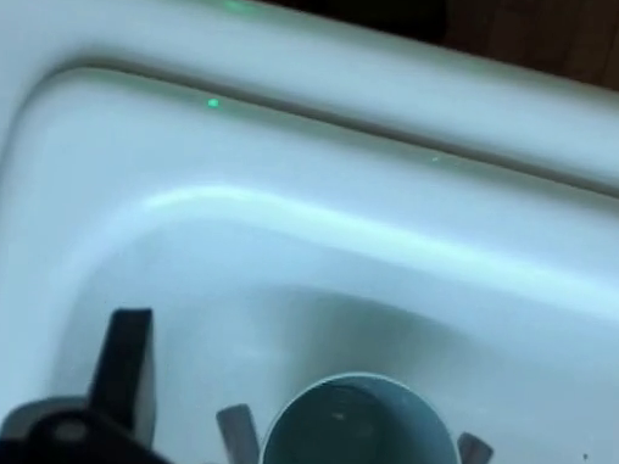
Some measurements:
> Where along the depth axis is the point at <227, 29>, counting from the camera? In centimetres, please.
The depth is 37.2 centimetres.
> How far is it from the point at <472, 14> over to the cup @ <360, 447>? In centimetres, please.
Just about 100.9 centimetres.
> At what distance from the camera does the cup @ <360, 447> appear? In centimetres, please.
Maybe 50.7 centimetres.
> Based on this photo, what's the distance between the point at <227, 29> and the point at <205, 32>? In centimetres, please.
That's roughly 0.9 centimetres.
